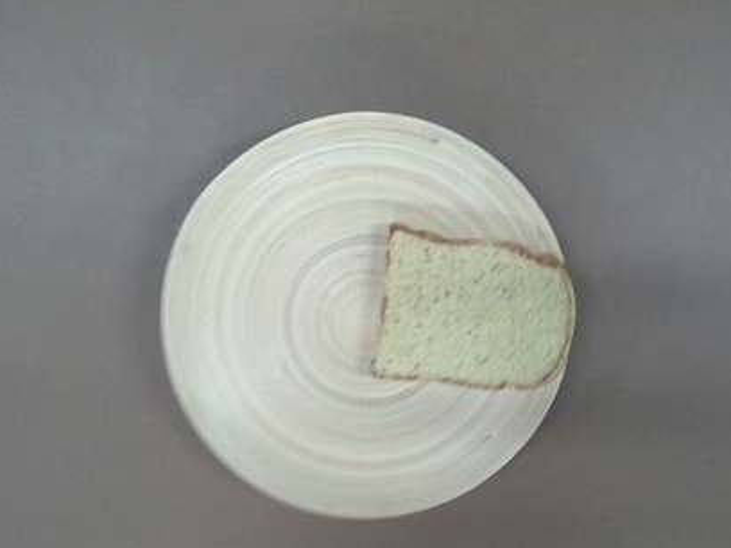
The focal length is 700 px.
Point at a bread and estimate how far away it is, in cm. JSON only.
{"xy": [477, 314], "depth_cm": 51.1}
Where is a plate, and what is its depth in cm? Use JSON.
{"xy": [275, 274], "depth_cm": 52.1}
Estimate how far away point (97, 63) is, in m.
0.49
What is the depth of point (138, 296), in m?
0.54
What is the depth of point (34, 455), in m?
0.55
